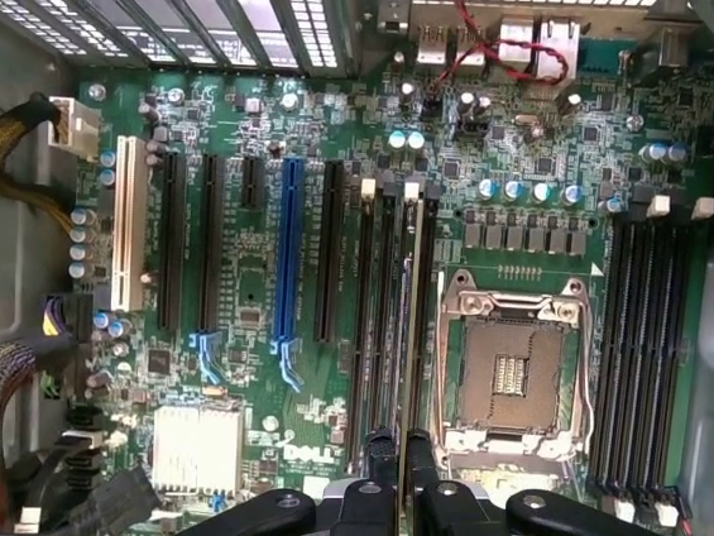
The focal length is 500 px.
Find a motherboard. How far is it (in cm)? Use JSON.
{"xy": [317, 264], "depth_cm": 25.4}
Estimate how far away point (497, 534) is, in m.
0.09
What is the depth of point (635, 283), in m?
0.24
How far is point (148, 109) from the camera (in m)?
0.24
